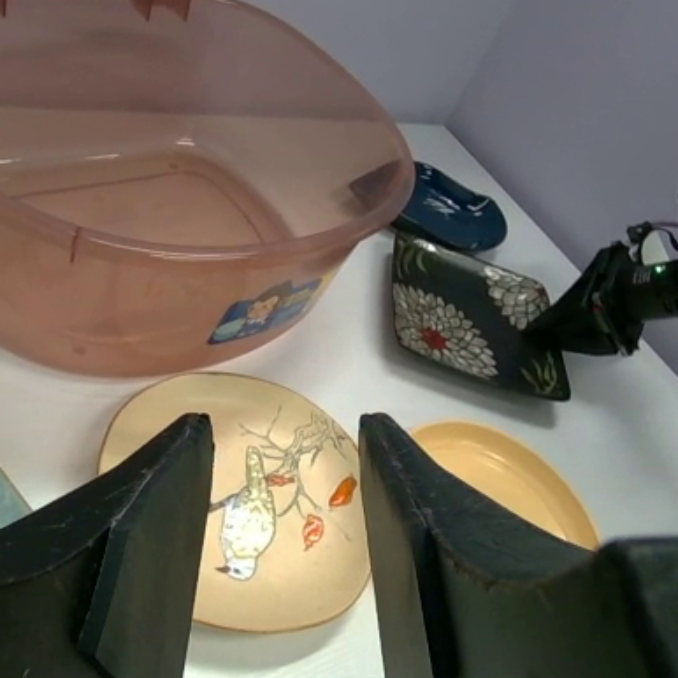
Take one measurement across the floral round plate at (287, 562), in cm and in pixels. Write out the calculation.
Physical span: about 20.1 cm
Edges: (177, 377), (330, 619)
Span in pixels = sqrt((330 - 177)^2 + (619 - 377)^2) = 286 px
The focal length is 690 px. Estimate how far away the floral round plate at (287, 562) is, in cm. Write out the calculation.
Depth = focal length * physical span / span in pixels = 690 * 20.1 / 286 = 48.5 cm
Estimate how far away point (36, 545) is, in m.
0.078
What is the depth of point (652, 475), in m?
0.681
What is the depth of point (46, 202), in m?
0.604
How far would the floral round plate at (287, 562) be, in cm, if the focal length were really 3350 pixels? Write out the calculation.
Depth = focal length * physical span / span in pixels = 3350 * 20.1 / 286 = 235.4 cm
